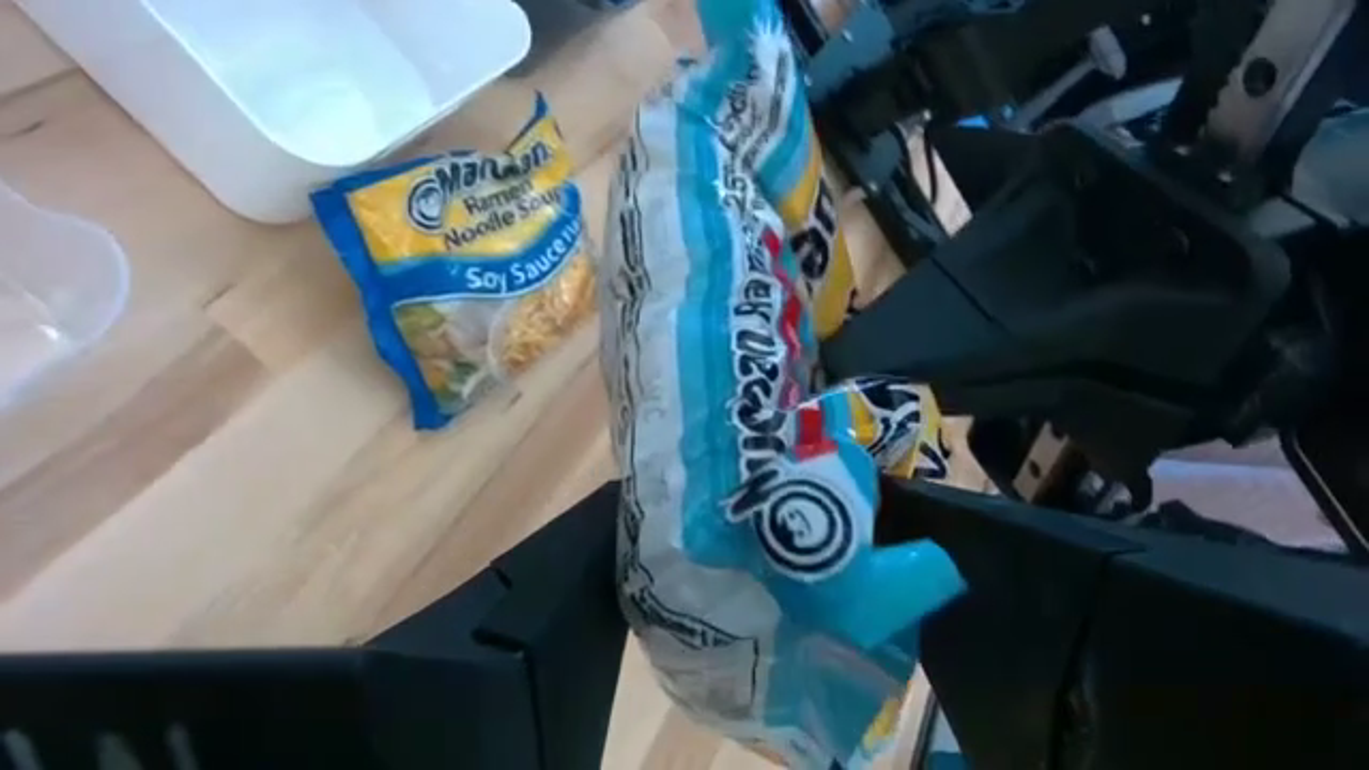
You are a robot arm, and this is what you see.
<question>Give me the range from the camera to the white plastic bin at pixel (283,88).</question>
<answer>30.5 centimetres</answer>
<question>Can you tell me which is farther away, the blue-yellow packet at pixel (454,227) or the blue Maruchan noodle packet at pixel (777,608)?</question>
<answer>The blue-yellow packet</answer>
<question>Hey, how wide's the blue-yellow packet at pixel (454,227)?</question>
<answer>11.3 centimetres</answer>
